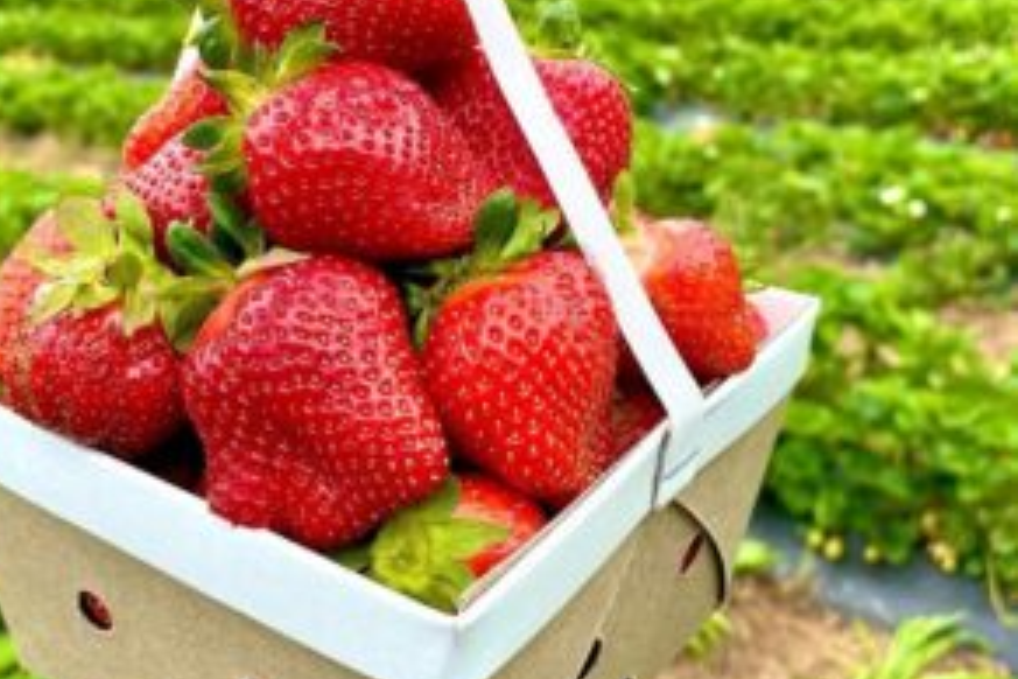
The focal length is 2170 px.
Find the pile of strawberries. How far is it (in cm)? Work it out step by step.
Location: (351, 267)
Endpoints: (127, 169), (659, 407)
Apparent size = √((659 - 127)² + (407 - 169)²) = 583 px
True size ≈ 10.0 cm
Distance = focal length × true size / apparent size = 2170 × 10.0 / 583 = 37.2 cm
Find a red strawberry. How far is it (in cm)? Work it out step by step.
Location: (522, 358)
Endpoints: (498, 194), (550, 502)
Apparent size = √((550 - 498)² + (502 - 194)²) = 312 px
True size ≈ 5.2 cm
Distance = focal length × true size / apparent size = 2170 × 5.2 / 312 = 36.2 cm
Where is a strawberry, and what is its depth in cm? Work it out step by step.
Location: (302, 393)
Endpoints: (187, 229), (379, 519)
Apparent size = √((379 - 187)² + (519 - 229)²) = 348 px
True size ≈ 5.7 cm
Distance = focal length × true size / apparent size = 2170 × 5.7 / 348 = 35.5 cm
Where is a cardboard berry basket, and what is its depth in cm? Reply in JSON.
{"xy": [344, 645], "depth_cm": 33.8}
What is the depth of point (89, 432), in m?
0.37
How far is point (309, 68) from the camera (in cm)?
37.9
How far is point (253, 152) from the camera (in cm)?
36.5
